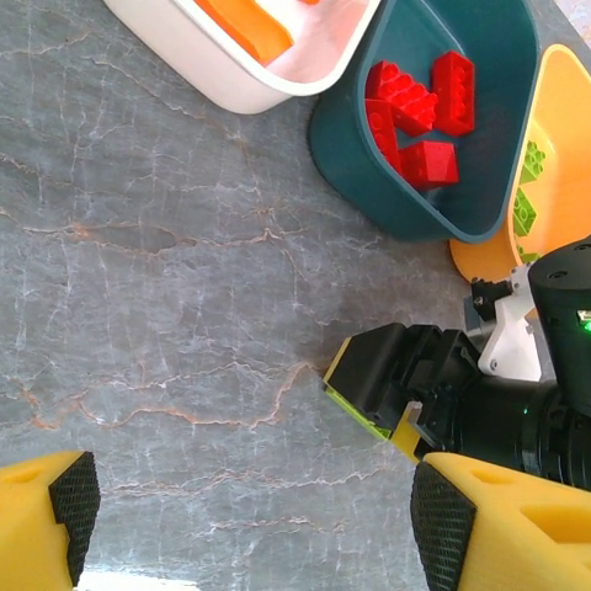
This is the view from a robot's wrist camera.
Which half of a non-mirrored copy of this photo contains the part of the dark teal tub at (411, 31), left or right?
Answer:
Right.
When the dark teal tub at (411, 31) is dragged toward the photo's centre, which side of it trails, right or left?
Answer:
Right.
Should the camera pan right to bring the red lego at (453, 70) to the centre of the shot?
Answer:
Yes.
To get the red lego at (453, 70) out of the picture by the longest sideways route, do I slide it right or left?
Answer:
Left.
